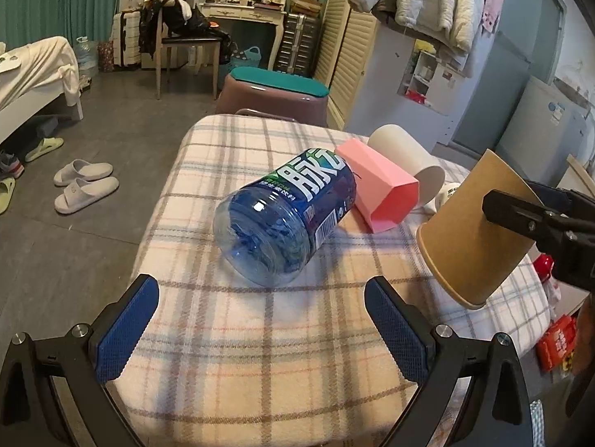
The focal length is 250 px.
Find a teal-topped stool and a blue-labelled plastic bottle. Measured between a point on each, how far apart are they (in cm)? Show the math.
Teal-topped stool: at (296, 98), depth ~ 65.4 cm
Blue-labelled plastic bottle: at (271, 225), depth ~ 14.8 cm
Gap across the image ~ 32.5 cm
Depth gap = 65.4 - 14.8 = 50.6 cm
Total distance = sqrt(gap across the image**2 + depth gap**2) = sqrt(32.5**2 + 50.6**2) = 60.1 cm
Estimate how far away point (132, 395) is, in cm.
10.6
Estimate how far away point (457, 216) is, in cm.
13.1
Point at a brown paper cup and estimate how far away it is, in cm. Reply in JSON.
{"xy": [469, 253], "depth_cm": 11.7}
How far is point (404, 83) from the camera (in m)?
1.032
